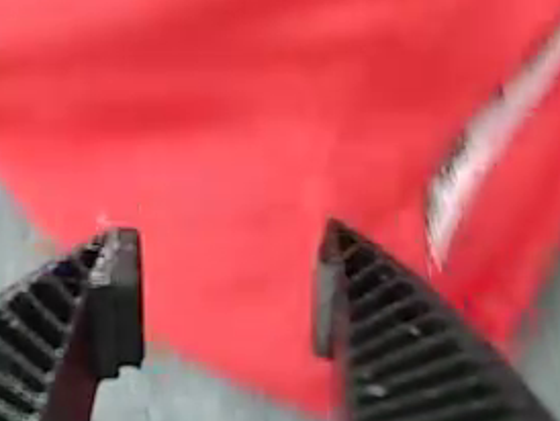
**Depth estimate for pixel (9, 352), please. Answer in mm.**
102

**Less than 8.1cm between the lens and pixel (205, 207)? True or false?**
false

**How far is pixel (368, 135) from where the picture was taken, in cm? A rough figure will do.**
18

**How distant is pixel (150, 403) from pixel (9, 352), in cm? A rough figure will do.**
10

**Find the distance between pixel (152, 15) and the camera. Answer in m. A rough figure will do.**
0.17

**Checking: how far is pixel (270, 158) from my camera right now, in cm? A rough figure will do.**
18

